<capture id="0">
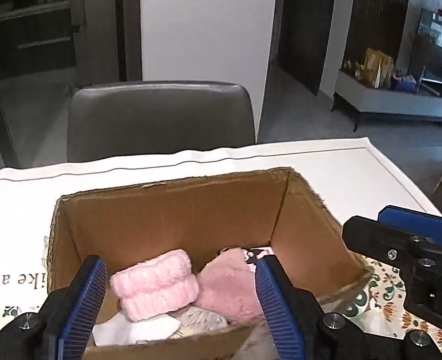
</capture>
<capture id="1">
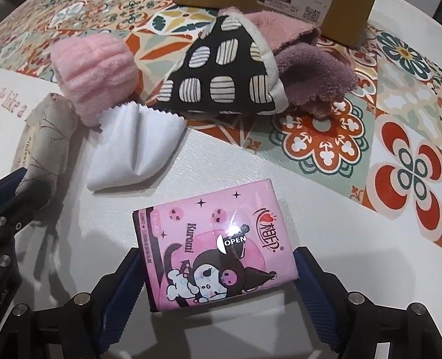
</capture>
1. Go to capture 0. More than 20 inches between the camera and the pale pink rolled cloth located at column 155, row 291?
No.
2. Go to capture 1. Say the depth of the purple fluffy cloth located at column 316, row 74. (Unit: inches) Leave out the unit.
5.1
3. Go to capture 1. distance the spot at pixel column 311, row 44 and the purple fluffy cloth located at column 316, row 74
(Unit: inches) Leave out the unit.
1.2
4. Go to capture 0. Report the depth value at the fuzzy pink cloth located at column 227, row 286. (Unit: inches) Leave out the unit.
11.6
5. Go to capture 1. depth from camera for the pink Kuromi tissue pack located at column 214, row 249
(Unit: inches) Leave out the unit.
4.0
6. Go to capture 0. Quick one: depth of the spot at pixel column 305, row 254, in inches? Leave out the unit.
11.9
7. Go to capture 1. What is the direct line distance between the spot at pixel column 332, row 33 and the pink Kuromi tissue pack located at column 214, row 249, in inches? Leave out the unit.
9.6
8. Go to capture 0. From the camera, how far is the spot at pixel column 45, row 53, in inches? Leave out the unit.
102.1
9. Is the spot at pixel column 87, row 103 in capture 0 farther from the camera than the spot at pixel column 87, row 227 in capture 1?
Yes.
